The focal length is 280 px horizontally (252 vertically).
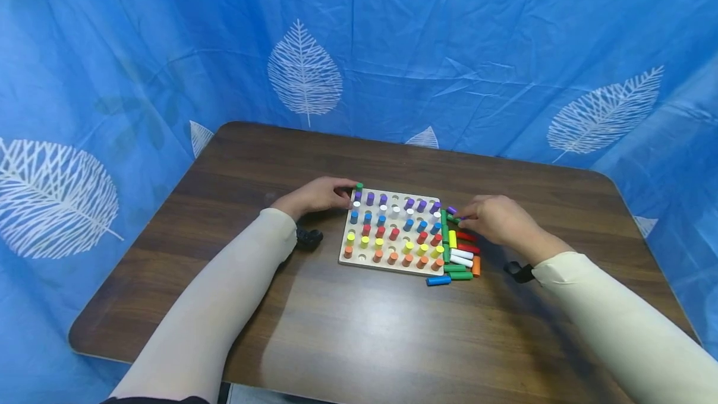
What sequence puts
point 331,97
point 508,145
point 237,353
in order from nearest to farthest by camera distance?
point 237,353 → point 331,97 → point 508,145

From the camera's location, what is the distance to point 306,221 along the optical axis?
563 mm

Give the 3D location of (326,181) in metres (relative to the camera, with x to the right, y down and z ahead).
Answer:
(-0.065, -0.044, 0.536)

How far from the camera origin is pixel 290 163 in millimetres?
653

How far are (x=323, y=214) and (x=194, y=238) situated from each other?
248mm

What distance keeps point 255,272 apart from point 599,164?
821mm

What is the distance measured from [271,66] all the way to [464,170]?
0.51 m

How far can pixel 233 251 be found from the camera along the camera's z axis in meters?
0.37

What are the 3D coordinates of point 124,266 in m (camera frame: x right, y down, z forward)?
(-0.416, 0.127, 0.480)

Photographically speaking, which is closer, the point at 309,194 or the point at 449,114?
the point at 309,194

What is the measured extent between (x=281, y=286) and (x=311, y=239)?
0.340 ft

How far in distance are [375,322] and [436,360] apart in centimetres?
10.7

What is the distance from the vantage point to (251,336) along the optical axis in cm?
43.1

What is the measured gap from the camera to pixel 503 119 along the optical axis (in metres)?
0.63

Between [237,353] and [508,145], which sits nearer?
[237,353]

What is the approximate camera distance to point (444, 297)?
49.5 centimetres

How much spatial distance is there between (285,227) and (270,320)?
6.61 inches

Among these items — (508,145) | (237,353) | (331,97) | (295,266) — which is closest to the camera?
(237,353)

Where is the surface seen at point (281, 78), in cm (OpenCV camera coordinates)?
(-16.6, -29.4, 58.5)

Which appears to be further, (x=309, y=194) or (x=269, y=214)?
(x=309, y=194)

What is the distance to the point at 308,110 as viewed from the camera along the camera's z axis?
66.3 cm

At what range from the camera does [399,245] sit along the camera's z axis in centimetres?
53.5

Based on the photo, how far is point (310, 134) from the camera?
74.5 cm
